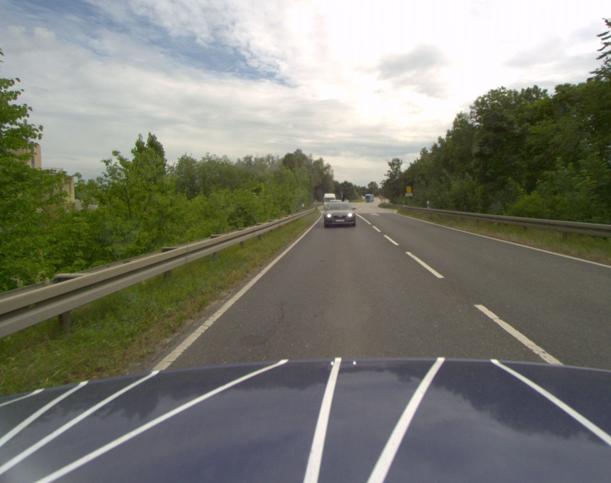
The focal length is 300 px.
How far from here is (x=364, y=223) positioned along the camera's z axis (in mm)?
20318

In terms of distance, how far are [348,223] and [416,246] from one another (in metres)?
8.17

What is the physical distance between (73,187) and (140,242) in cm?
209

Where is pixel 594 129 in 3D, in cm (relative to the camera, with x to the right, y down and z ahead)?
(1771, -676, 1605)

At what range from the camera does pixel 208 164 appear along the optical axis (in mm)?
25568

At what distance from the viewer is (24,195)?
5.10 metres

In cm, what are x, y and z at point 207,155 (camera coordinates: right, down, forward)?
(-797, -723, 2581)

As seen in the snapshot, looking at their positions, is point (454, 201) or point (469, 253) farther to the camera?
point (454, 201)

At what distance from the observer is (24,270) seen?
484 cm

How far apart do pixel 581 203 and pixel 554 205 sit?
1.61m

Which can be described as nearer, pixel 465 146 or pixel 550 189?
pixel 550 189

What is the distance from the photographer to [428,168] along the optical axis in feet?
143

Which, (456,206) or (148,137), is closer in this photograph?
(148,137)

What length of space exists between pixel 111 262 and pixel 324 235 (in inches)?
337

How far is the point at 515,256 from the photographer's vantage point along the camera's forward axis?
25.7ft

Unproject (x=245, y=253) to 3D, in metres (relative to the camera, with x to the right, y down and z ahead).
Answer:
(-1.71, 0.31, 9.29)

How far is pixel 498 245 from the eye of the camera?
9611 millimetres

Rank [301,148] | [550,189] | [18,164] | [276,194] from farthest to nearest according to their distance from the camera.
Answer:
[301,148]
[276,194]
[550,189]
[18,164]

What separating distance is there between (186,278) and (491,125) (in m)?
17.8

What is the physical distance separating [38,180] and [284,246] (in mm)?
6784

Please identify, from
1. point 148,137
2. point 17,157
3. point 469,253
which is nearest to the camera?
point 17,157

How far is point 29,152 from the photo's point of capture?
17.4 ft

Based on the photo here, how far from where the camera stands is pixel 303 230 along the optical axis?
1664 centimetres
